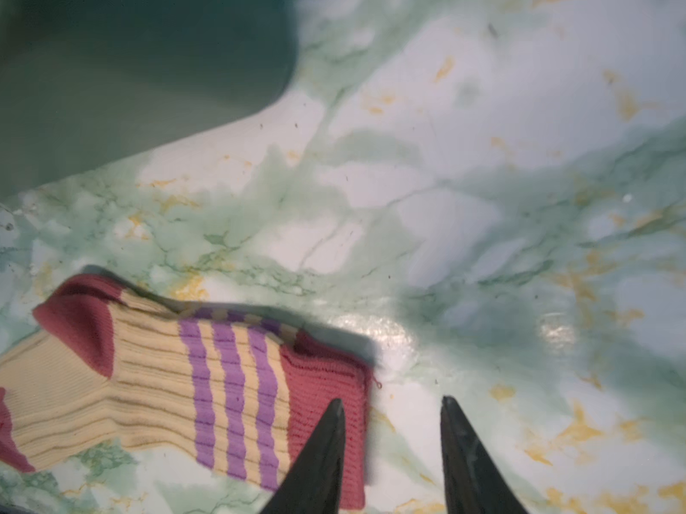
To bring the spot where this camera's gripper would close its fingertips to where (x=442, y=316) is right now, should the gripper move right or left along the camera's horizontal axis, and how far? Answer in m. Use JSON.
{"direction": "right", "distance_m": 0.028}

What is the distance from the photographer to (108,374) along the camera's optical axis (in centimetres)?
20.4

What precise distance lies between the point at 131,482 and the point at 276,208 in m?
0.231

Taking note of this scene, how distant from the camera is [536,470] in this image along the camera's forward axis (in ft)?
0.372

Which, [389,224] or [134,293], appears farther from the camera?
[134,293]

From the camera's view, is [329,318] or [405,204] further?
[329,318]

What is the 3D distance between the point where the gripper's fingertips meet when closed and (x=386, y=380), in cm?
4.2

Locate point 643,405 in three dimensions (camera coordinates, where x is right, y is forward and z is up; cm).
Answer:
(11.2, 9.2, -5.3)

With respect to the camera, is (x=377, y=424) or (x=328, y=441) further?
(x=377, y=424)

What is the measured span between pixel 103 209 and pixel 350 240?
0.155m

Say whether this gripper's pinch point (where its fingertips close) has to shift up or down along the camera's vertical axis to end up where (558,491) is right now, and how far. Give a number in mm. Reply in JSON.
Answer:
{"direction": "down", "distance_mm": 46}

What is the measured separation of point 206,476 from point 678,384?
0.828 ft

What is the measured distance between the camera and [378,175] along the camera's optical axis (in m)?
0.118

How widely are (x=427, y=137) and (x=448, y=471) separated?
0.343ft

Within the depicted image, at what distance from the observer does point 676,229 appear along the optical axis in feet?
0.257

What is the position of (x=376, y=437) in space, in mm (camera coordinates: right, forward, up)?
(18, 143, -84)

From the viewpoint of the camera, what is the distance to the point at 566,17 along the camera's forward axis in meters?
0.081

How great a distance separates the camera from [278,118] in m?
0.132

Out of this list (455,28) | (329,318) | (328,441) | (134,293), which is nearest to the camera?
(328,441)

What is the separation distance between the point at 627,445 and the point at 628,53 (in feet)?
0.438

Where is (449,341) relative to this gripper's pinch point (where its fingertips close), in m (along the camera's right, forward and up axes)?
(0.031, 0.024, 0.014)

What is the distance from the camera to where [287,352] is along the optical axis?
13.6 centimetres

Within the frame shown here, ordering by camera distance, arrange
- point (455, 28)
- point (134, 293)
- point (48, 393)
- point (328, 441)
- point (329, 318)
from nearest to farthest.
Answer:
point (328, 441) < point (455, 28) < point (329, 318) < point (134, 293) < point (48, 393)

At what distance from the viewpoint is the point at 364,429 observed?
0.145m

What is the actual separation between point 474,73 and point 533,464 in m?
0.151

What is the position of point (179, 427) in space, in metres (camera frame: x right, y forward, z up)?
(-0.094, 0.191, -0.094)

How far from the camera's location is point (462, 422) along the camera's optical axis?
0.252ft
